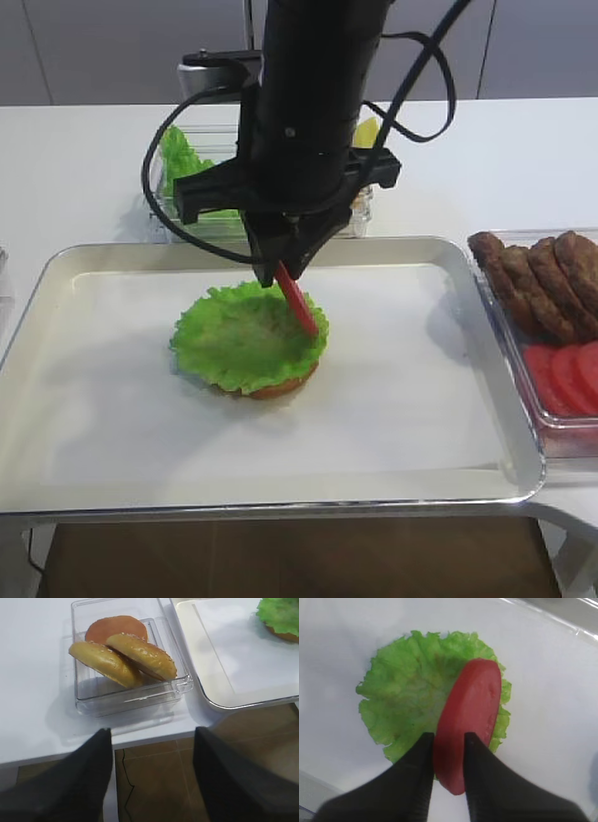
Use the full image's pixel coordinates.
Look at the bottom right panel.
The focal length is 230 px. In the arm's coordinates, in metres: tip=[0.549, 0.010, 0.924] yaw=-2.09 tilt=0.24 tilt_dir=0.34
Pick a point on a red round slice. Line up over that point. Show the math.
Red round slice: pixel (471, 715)
Going straight down, the gripper lands at: (449, 766)
Offset right in the picture: about 0.010 m
Offset up in the picture: about 0.023 m
Picture right, in the arm's axes = (cos(yaw), sin(yaw)) = (cos(-2.09), sin(-2.09)) = (-0.496, -0.868)
Picture up, in the arm's axes = (-sin(yaw), cos(yaw)) = (0.868, -0.496)
Move = offset right * picture right + offset up * picture up = 0.010 * (-0.496, -0.868) + 0.023 * (0.868, -0.496) = (0.015, -0.020) m
Goal = tip + move = (0.549, 0.010) + (0.015, -0.020) = (0.564, -0.010) m
Distance to move = sqrt(0.015^2 + (-0.020)^2) = 0.025 m
Lined up to begin with (within 0.02 m)? 0.025 >= 0.02, so no
